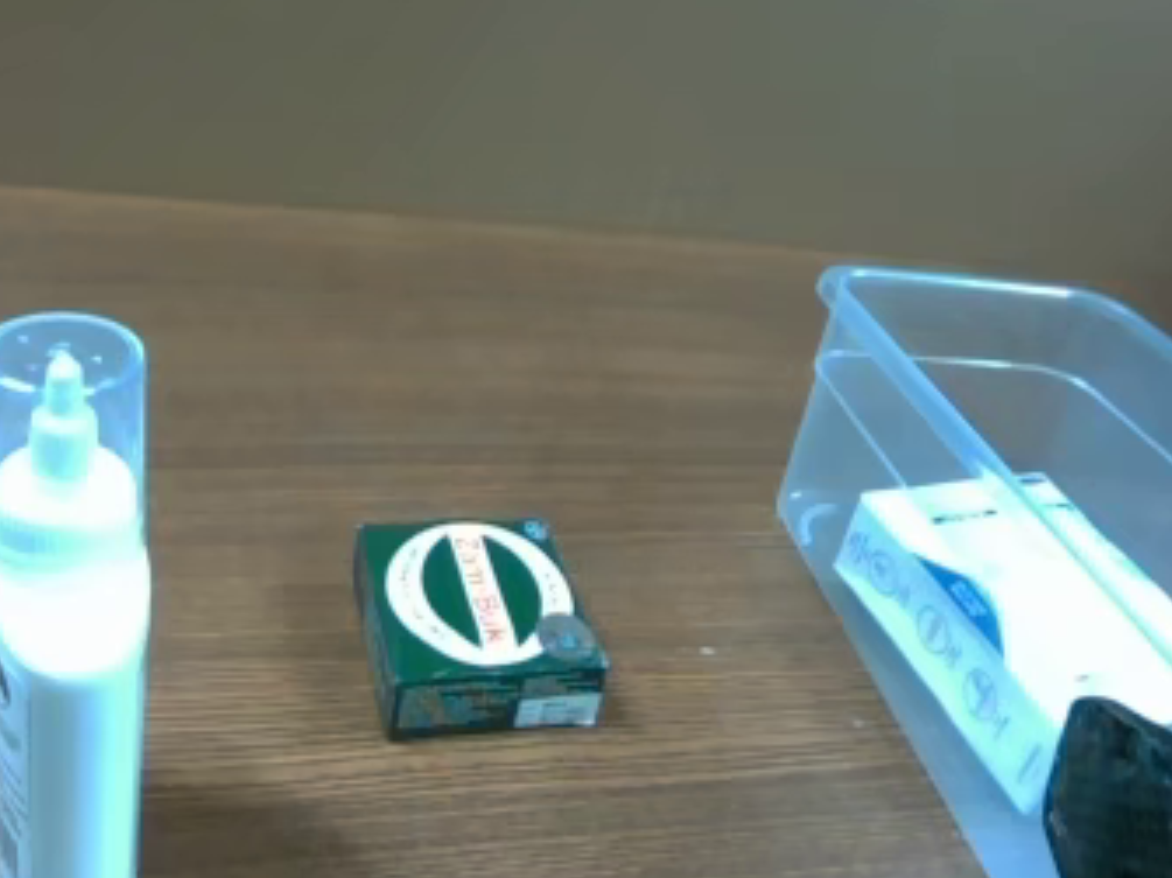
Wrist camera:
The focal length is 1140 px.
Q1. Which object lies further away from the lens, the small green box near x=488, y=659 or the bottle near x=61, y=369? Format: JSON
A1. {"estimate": "small green box"}

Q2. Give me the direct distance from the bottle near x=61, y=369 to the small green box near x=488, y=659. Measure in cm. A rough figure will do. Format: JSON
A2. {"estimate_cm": 16}

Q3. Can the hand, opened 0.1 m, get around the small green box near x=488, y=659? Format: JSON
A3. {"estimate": true}

